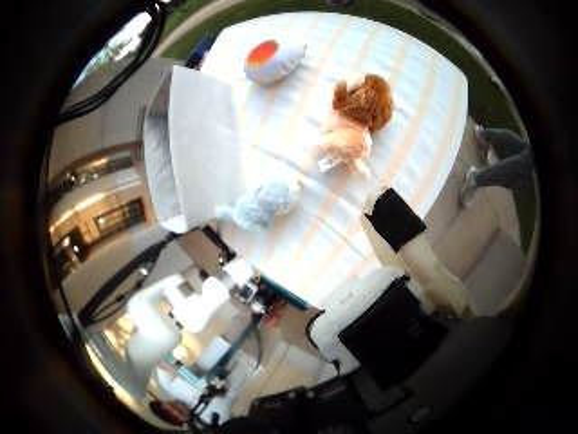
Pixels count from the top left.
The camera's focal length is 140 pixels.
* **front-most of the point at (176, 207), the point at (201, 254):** the point at (176, 207)
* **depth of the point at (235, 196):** 0.291 metres
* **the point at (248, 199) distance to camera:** 0.241 metres
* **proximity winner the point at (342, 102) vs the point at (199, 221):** the point at (342, 102)
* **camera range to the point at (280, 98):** 0.219 metres
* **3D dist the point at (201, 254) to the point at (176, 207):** 2.581 metres
